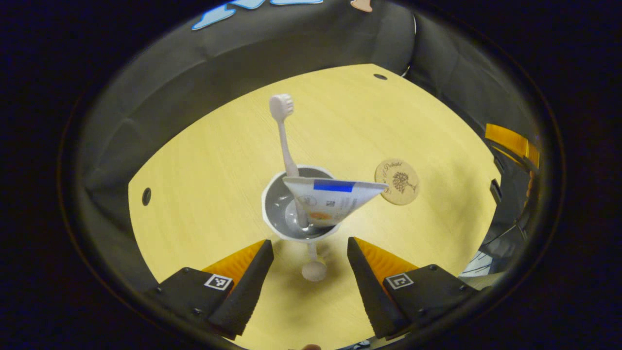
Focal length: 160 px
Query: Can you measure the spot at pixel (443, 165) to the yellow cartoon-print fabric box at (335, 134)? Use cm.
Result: The camera can't see the yellow cartoon-print fabric box from here.
Query: Measured from the camera, is the spot at pixel (187, 153) farther than the spot at pixel (392, 260)? True or false?
Result: True
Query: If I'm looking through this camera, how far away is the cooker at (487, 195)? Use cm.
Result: No cooker in view, so I can't say.
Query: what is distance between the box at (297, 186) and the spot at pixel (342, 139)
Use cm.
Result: I don't see any box in this image.
